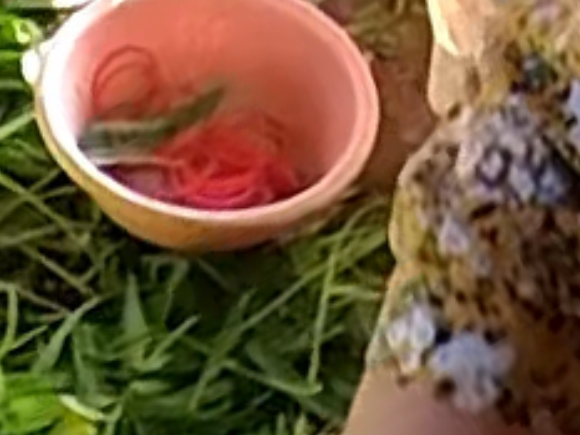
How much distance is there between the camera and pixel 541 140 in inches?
13.92

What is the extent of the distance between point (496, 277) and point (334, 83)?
21.19 inches

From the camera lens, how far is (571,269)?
1.157 feet

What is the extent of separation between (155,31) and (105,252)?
5.50 inches

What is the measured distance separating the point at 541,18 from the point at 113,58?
0.51 metres

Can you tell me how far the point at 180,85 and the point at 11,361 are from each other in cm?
20.9

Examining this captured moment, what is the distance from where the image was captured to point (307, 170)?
0.86m

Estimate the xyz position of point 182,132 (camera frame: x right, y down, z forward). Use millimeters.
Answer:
(-64, -50, 855)

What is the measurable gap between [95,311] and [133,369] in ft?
0.16

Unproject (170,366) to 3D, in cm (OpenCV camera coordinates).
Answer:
(-6.2, 7.7, 75.1)

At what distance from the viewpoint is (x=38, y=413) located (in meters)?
0.71

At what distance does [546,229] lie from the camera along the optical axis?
0.35 metres

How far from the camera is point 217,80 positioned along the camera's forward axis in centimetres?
87.2

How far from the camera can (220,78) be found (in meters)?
0.87

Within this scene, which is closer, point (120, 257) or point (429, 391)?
point (429, 391)

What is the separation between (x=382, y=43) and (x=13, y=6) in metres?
0.24

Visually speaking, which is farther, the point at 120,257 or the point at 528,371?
the point at 120,257

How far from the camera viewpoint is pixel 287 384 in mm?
731

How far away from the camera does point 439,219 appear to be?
1.202 feet

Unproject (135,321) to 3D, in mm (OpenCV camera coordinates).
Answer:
(-83, 56, 776)
